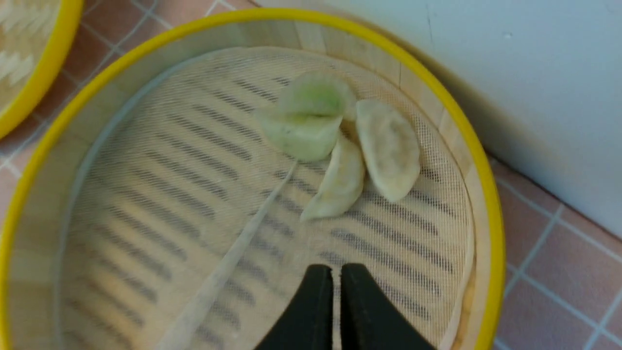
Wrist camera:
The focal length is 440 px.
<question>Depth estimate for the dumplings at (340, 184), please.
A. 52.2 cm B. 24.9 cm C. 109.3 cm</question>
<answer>B</answer>
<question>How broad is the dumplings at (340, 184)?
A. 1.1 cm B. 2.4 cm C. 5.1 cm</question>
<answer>B</answer>
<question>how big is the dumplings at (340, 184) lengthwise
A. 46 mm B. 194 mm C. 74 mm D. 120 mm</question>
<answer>A</answer>
